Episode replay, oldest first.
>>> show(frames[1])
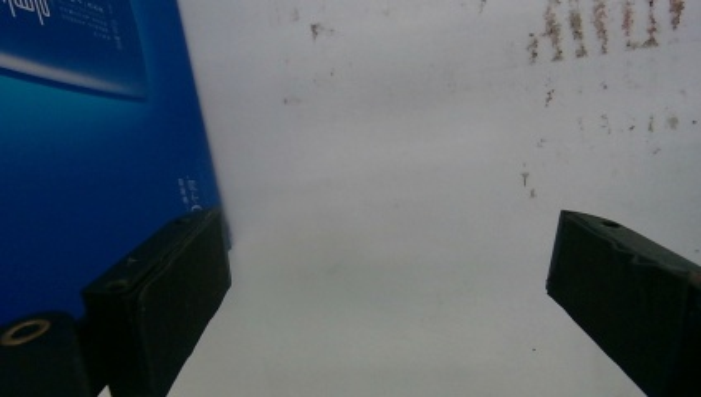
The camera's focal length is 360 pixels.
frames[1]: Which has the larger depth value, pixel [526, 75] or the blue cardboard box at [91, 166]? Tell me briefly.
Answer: The farther one is pixel [526, 75].
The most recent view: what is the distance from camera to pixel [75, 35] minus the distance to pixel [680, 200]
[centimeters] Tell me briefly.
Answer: Something like -5.6cm.
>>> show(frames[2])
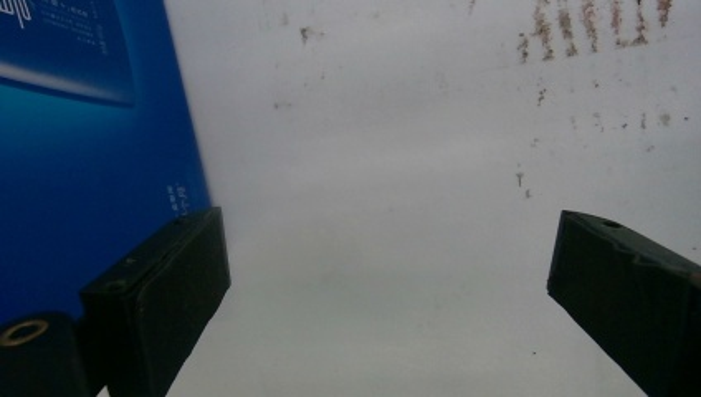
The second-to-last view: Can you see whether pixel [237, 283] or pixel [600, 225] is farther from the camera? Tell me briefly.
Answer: Pixel [237, 283], I'd say.
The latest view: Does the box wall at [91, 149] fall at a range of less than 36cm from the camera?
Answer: yes
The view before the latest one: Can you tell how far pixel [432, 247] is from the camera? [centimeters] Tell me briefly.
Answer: About 21.8cm.
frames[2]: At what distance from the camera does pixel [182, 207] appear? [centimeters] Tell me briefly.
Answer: It's about 19.5cm away.
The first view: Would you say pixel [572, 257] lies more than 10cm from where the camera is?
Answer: no
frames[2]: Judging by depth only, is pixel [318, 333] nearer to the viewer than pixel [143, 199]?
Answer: no
